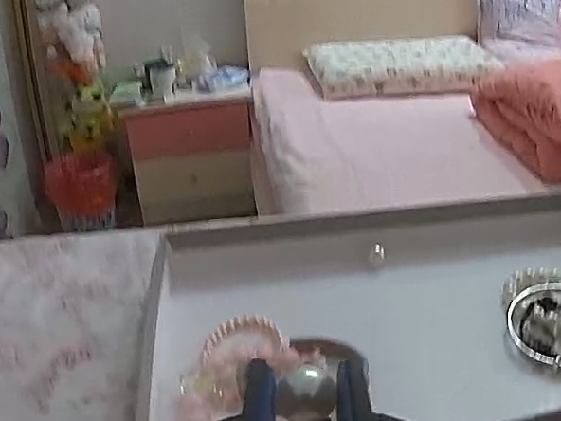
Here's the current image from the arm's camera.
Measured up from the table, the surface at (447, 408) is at 0.0 centimetres.
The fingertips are 11.5 centimetres off the table.
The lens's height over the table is 20.6 centimetres.
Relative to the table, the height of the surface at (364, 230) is 2.2 centimetres.
